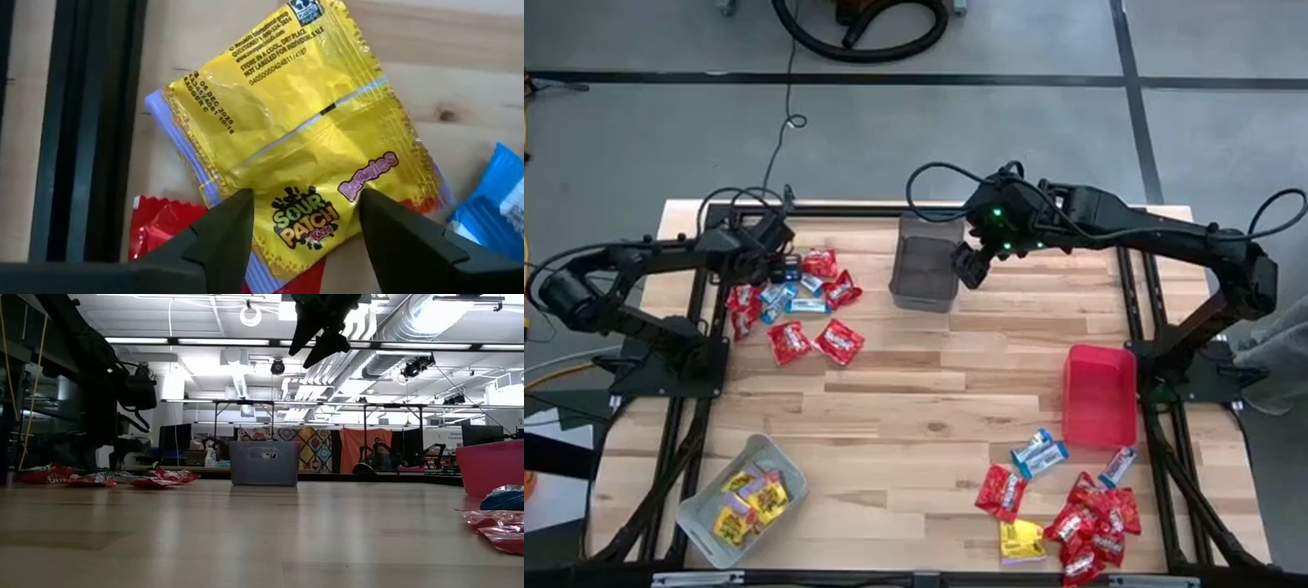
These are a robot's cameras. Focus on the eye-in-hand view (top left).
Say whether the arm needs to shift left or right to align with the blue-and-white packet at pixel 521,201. Right.
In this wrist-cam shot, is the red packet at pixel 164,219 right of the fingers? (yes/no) No.
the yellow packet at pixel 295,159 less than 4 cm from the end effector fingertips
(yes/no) Yes.
